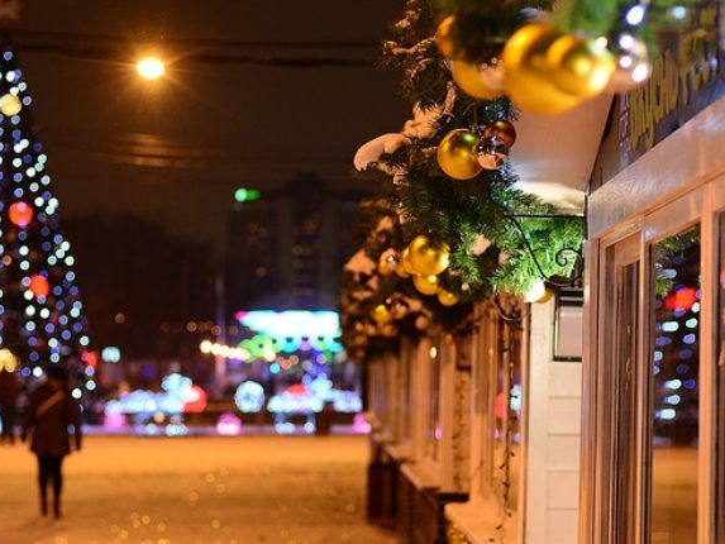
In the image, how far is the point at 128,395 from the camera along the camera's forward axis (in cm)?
5032

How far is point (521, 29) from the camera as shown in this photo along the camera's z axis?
10.9ft

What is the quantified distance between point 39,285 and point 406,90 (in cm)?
3048

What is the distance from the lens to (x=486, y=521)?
31.5ft

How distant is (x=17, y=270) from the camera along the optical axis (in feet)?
116

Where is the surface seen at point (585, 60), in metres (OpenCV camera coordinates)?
(0.53, -0.51, 3.10)

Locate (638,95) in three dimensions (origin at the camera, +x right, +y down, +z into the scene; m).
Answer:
(1.18, -0.76, 5.56)

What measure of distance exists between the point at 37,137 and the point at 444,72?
3068 cm

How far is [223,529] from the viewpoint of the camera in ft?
46.3

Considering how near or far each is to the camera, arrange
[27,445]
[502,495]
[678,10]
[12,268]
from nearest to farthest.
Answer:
[678,10] → [502,495] → [27,445] → [12,268]

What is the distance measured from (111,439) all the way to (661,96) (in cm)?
2629

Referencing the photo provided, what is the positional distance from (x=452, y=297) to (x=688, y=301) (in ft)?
12.6

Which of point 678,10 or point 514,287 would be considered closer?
point 678,10

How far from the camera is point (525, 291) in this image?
7.14 metres

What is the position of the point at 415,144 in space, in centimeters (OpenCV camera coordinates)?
(27, -64, 655)

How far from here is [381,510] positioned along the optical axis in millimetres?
15539

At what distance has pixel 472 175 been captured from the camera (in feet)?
18.7

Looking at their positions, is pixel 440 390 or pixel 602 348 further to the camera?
pixel 440 390

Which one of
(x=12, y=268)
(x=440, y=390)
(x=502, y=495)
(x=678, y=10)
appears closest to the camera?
(x=678, y=10)

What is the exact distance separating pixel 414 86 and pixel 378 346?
37.8 ft

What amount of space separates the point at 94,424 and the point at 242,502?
74.4 ft

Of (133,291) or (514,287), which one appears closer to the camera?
(514,287)

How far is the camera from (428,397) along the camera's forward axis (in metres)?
14.7
